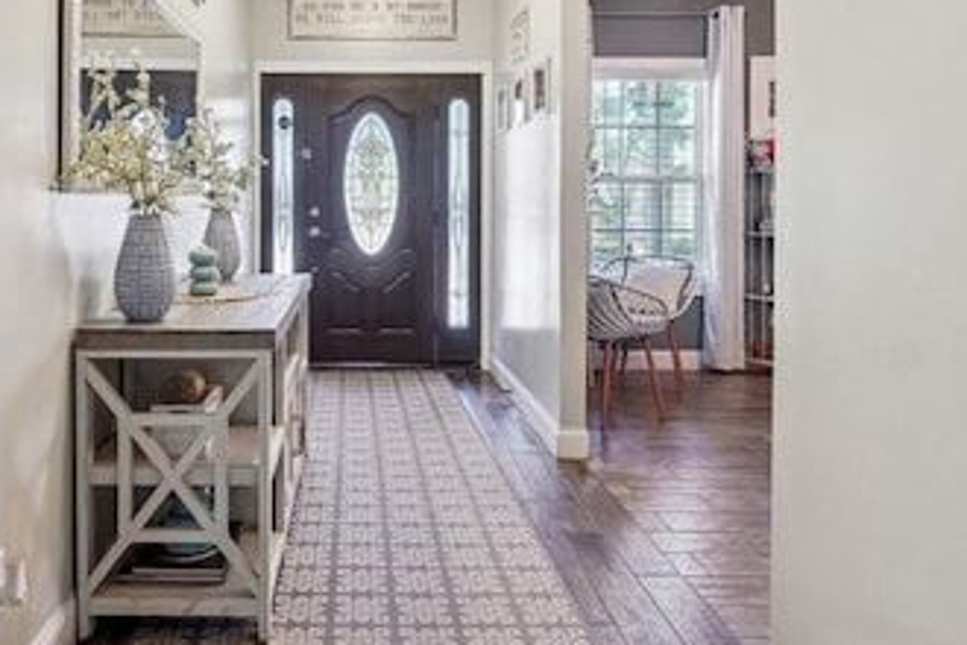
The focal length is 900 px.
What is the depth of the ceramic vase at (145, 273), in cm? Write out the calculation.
Endpoints: (145, 209), (144, 323)
Actual span ≈ 28.9 cm
Apparent span = √((145 − 144)² + (323 − 209)²) = 114 px
Depth = focal length × actual span ÷ apparent span = 900 × 28.9 ÷ 114 = 228.2 cm
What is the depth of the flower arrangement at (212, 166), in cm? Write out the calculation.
Endpoints: (186, 126), (246, 199)
Actual span ≈ 30.7 cm
Apparent span = √((246 − 186)² + (199 − 126)²) = 94 px
Depth = focal length × actual span ÷ apparent span = 900 × 30.7 ÷ 94 = 293.9 cm
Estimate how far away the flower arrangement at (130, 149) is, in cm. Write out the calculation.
Endpoints: (138, 68), (138, 211)
Actual span ≈ 36.3 cm
Apparent span = 211 − 68 = 143 px
Depth = focal length × actual span ÷ apparent span = 900 × 36.3 ÷ 143 = 228.5 cm
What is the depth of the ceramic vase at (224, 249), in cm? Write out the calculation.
Endpoints: (215, 208), (231, 281)
Actual span ≈ 28.4 cm
Apparent span = √((231 − 215)² + (281 − 208)²) = 75 px
Depth = focal length × actual span ÷ apparent span = 900 × 28.4 ÷ 75 = 340.8 cm
